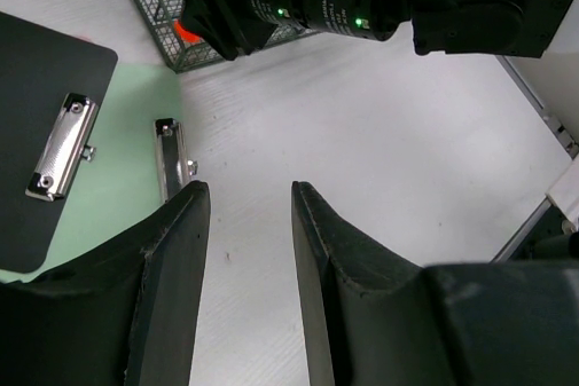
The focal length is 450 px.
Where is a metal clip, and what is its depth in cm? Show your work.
Position in the image: (55, 168)
Opposite edges: (47, 201), (90, 101)
Span in the image = √((90 - 47)² + (201 - 101)²) = 109 px
Physical span ≈ 9.6 cm
Depth = focal length · physical span / span in the image = 450 · 9.6 / 109 = 39.6 cm
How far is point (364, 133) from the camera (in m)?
0.537
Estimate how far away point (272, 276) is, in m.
0.420
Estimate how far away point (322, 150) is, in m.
0.502
